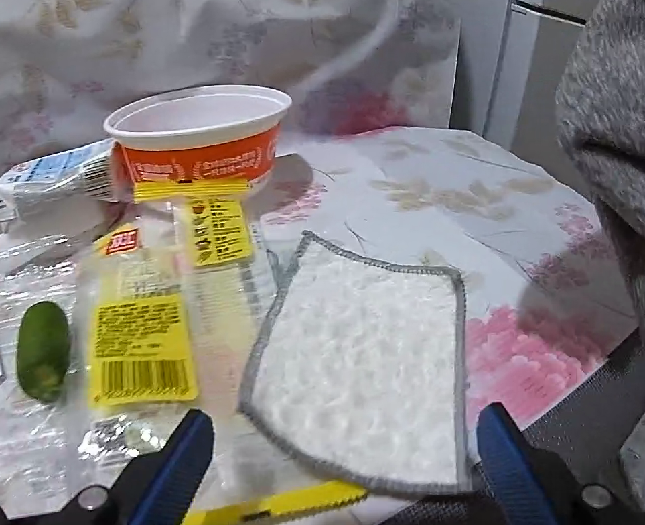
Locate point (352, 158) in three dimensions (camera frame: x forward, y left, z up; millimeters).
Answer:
(388, -28, 100)

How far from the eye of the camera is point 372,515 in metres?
0.14

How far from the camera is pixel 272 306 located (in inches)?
9.12

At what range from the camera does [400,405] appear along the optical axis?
183mm

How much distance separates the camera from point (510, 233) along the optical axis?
286mm

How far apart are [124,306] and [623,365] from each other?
0.29 meters

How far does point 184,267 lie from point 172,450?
6.01 inches

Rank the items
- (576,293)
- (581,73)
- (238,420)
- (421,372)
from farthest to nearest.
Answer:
(576,293) → (421,372) → (238,420) → (581,73)

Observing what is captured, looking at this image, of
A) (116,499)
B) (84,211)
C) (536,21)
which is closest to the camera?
(116,499)

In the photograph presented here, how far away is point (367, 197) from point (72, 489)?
287 mm

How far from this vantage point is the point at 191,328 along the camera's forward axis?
0.22 metres

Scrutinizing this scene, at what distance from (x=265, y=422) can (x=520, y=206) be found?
0.26m

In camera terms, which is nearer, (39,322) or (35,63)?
(39,322)

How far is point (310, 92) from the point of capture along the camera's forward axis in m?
0.41

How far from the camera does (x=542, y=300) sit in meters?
0.23

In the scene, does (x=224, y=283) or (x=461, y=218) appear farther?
(x=461, y=218)

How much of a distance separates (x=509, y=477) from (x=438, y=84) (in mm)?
454

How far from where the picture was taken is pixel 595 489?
62 millimetres

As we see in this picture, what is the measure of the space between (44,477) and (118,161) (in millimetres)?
216

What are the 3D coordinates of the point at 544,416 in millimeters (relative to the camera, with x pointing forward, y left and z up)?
(174, -111, -75)

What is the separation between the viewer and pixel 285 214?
312mm

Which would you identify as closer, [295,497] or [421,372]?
[295,497]

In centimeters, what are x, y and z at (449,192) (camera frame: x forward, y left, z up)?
(33.3, -10.6, 6.1)
